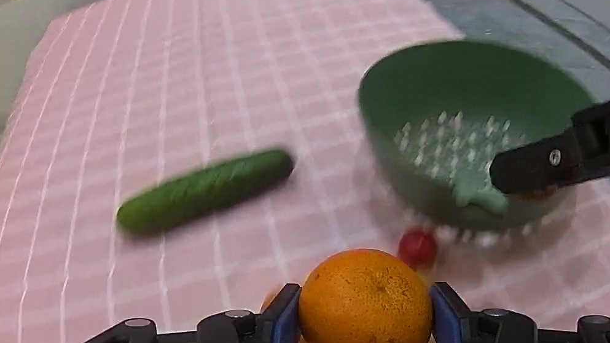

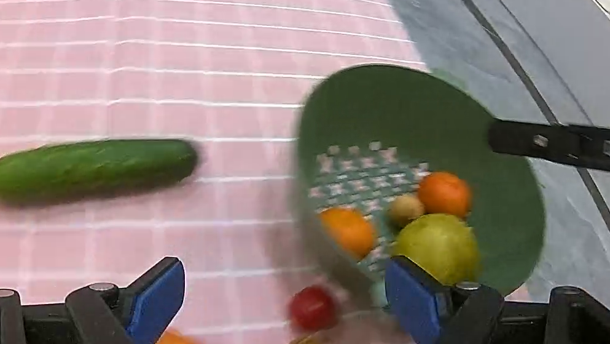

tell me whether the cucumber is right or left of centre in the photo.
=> left
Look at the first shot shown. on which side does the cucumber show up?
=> left
